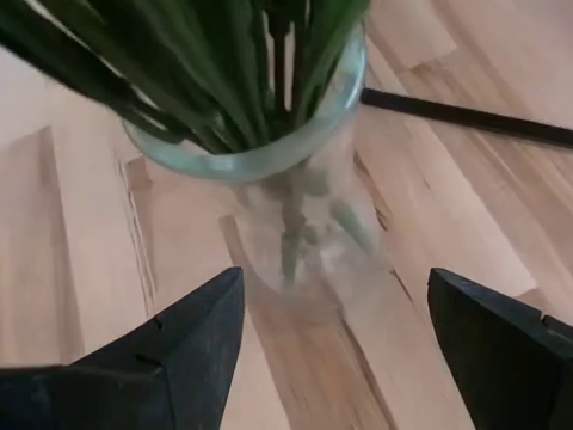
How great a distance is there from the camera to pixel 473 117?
0.211 m

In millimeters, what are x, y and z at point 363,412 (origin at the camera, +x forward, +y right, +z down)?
(169, 35, 88)

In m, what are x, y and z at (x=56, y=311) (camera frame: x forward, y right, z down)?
(0.217, -0.126, 0.053)

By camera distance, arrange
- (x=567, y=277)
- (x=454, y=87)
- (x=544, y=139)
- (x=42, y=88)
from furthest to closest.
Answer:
(x=42, y=88) → (x=454, y=87) → (x=544, y=139) → (x=567, y=277)

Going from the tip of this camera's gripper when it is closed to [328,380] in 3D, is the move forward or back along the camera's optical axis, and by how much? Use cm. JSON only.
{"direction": "forward", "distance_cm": 6.9}

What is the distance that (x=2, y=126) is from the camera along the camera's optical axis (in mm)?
279

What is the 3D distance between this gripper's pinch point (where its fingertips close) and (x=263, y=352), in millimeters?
96

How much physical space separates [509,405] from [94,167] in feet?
0.828

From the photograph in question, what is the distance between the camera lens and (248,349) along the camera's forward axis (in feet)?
0.621

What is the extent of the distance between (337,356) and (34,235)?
194mm

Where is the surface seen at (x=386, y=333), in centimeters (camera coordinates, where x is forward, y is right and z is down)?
(18.0, 4.7, 5.6)

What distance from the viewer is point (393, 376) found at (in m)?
0.172

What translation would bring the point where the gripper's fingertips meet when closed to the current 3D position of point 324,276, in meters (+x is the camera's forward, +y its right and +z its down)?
(0.087, 0.003, 0.013)

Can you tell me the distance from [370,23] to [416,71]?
0.167 ft

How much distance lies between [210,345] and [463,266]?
0.485 feet

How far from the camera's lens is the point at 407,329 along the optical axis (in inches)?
7.04

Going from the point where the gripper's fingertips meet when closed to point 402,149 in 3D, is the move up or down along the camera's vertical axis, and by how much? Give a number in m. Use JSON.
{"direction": "up", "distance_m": 0.055}

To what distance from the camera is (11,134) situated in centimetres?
27.5

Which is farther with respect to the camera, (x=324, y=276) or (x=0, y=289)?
(x=0, y=289)

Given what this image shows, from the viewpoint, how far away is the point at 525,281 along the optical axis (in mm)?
176

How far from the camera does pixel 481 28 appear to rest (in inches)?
9.29

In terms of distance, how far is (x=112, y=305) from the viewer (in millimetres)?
212

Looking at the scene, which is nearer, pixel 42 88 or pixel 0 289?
pixel 0 289

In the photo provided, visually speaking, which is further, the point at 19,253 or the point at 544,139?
the point at 19,253

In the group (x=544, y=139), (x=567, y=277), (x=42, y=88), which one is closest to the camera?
(x=567, y=277)

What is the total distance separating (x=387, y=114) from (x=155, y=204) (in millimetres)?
147

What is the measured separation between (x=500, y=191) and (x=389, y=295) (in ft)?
0.264
